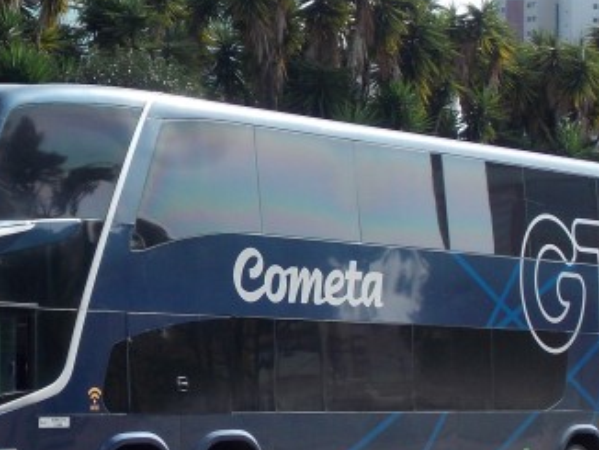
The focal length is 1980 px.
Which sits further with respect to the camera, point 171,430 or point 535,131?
point 535,131

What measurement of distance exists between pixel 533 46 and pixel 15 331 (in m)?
37.6

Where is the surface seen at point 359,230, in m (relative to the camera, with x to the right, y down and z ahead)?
(0.59, 0.05, 19.71)

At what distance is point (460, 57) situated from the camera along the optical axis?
49142mm

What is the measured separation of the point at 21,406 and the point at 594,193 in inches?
386

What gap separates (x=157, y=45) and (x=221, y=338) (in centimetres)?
2381

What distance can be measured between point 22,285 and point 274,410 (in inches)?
137

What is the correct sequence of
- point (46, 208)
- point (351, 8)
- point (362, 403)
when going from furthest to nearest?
point (351, 8)
point (362, 403)
point (46, 208)

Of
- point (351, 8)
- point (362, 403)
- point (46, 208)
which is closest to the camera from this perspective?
point (46, 208)

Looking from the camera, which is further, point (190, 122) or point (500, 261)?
point (500, 261)

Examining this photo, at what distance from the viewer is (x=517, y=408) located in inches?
860

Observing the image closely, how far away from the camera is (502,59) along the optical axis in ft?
163

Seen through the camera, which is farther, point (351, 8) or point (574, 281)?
point (351, 8)

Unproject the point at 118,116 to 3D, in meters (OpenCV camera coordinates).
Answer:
(-1.55, -0.93, 16.90)

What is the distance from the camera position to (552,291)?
22.5 meters

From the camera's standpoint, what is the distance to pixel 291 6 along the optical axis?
4377 cm

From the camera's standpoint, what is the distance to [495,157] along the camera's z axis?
864 inches

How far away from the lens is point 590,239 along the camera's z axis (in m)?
23.4

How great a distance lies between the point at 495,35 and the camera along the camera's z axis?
1952 inches

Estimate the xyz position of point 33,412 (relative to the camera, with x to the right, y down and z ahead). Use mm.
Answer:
(-2136, 1510, 15865)

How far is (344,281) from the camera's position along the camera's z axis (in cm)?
1932

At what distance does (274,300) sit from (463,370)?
3322 millimetres

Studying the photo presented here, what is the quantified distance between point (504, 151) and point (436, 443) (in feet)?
11.8
